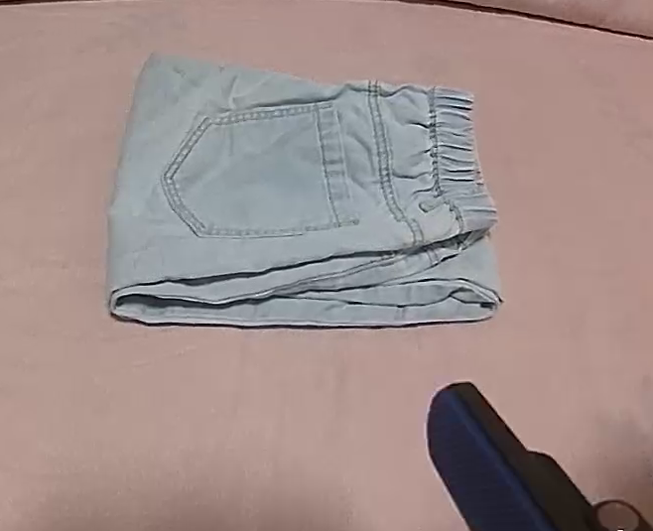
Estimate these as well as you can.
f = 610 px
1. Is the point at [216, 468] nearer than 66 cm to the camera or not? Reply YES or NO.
YES
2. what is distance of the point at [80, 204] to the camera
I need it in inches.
I'd estimate 14.5 in.
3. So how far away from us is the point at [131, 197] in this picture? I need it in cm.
It's roughly 37.8 cm from the lens.
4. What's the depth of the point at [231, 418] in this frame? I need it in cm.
Somewhere near 31.2 cm.
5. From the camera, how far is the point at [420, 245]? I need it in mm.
Roughly 390 mm.
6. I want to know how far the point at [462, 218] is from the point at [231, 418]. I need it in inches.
Approximately 7.7 in.
